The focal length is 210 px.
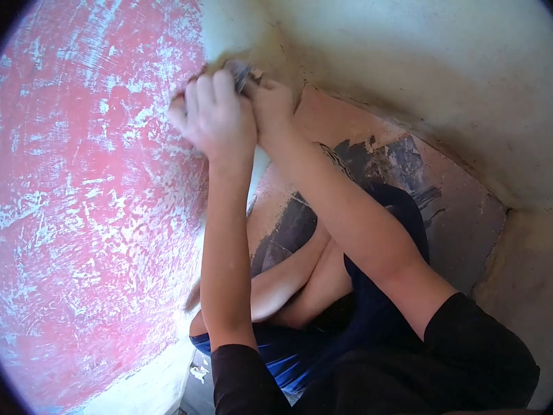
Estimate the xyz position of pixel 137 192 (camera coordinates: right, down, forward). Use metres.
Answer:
(-0.172, -0.019, 0.222)

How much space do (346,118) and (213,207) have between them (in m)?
0.41

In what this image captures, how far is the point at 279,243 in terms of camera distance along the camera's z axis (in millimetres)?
564

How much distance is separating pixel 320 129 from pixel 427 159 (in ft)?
0.95

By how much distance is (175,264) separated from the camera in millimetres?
366

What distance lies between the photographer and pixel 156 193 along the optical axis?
0.837 ft

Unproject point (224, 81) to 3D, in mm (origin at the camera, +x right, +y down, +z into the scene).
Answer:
(-59, -136, 197)

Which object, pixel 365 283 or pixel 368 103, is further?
pixel 368 103

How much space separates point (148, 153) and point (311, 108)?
43.1 cm

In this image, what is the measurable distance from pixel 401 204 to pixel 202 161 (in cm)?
31.6

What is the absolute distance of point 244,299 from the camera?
29.1 centimetres

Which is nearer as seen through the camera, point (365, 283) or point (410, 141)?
point (365, 283)

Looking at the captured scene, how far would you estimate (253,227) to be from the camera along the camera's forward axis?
58.7 centimetres

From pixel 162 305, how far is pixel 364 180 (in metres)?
0.54

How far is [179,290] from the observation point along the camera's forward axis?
41.6 centimetres

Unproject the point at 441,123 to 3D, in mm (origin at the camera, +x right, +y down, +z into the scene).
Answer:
(318, -166, 298)

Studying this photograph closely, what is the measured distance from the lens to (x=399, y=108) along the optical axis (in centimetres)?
36.0

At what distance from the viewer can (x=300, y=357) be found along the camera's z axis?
40.9 centimetres

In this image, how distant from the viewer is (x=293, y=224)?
1.810 feet

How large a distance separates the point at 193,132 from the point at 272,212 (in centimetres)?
37.5
